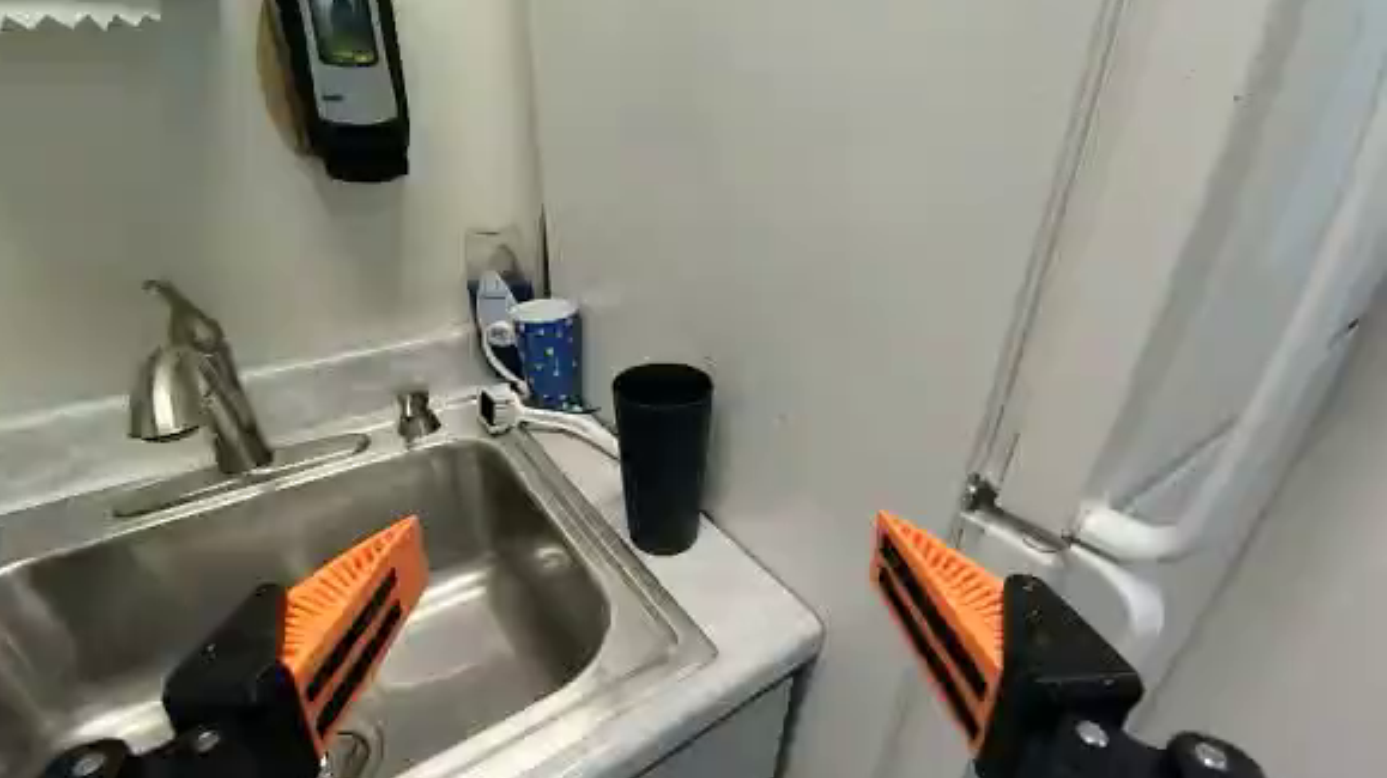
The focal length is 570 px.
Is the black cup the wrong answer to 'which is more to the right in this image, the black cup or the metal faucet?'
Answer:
no
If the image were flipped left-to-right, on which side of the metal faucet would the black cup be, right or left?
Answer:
left
